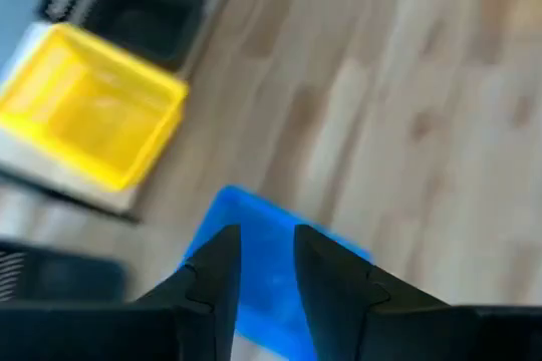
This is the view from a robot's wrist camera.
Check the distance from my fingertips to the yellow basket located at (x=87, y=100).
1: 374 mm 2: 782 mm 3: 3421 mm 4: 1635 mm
1
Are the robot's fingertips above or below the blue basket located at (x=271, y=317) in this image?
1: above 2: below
1
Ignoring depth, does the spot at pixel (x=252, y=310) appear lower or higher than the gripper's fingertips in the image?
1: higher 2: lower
2
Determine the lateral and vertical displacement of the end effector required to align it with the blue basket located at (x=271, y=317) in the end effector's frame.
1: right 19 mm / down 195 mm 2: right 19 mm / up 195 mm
1
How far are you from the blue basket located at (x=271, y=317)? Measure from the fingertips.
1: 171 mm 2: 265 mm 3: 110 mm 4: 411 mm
2
